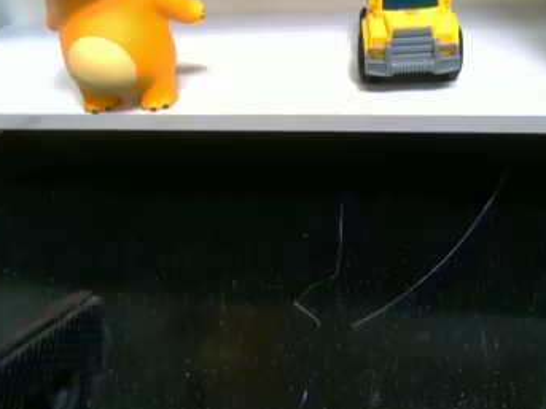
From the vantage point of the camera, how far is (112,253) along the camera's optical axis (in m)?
0.377

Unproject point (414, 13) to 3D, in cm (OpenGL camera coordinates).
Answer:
(8.4, 11.3, -29.3)

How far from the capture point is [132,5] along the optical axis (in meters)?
0.297

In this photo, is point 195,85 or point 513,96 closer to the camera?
point 513,96

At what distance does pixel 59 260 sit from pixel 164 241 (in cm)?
7.4

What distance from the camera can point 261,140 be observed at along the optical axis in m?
0.486

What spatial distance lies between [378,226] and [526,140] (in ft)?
0.561

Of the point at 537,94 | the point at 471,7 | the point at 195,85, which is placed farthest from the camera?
the point at 471,7

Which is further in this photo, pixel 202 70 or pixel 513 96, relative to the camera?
pixel 202 70

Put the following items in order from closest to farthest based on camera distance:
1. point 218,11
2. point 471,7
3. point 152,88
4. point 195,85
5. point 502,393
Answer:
1. point 502,393
2. point 152,88
3. point 195,85
4. point 471,7
5. point 218,11

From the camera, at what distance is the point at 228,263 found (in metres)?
0.351

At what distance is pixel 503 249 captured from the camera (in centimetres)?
32.3

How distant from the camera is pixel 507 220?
1.127ft

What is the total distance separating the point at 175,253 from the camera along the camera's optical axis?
36.7 centimetres

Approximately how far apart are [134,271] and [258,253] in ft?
0.274

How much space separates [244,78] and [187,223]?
11.7 cm

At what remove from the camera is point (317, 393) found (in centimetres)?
26.1

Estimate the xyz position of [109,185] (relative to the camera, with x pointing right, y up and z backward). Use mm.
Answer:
(-139, 17, -457)

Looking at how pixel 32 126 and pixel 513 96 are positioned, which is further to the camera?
pixel 32 126

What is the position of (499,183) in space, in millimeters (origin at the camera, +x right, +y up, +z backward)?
(173, 16, -379)

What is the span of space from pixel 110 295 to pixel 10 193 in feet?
0.622

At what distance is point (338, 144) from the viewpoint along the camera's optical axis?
0.462m

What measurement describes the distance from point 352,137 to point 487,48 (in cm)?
15.3
